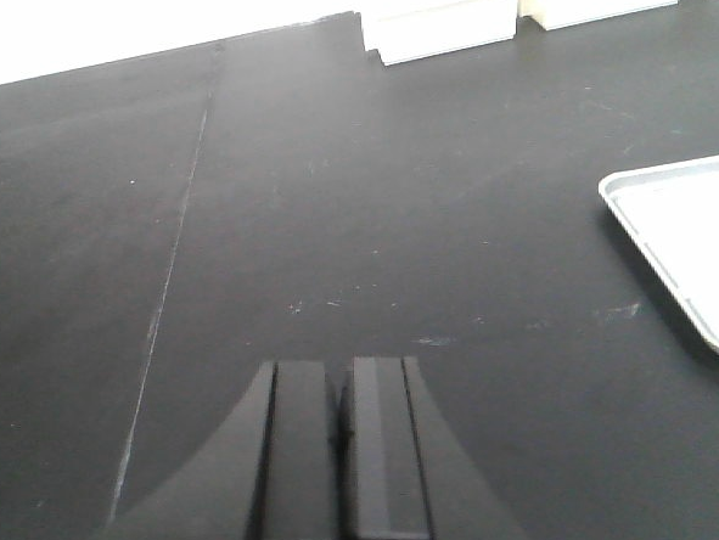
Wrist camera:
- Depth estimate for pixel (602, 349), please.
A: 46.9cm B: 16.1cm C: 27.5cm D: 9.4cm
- C: 27.5cm
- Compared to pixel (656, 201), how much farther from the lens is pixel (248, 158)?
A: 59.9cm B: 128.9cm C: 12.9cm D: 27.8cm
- C: 12.9cm
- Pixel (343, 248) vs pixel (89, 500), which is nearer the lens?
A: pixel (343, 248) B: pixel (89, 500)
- B: pixel (89, 500)
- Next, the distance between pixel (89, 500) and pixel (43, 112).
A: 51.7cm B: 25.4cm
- A: 51.7cm
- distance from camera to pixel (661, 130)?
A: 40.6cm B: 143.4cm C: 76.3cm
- A: 40.6cm
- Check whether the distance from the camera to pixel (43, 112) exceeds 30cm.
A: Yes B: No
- A: Yes
